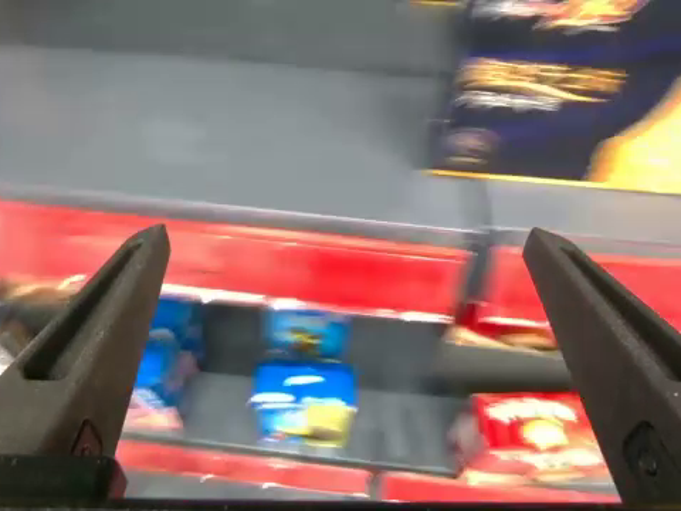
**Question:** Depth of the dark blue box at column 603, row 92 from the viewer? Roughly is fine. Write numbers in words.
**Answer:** Twenty-one centimetres

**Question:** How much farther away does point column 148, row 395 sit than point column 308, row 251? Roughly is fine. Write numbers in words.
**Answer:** Twenty-six centimetres

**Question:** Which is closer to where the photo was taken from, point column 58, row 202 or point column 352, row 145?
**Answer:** Point column 58, row 202

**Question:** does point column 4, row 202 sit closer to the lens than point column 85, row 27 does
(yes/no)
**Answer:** Yes

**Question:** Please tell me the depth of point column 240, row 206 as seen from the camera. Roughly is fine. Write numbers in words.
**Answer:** Twenty-three centimetres

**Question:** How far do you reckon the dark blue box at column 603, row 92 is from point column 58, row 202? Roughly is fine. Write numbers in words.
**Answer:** Twenty-seven centimetres

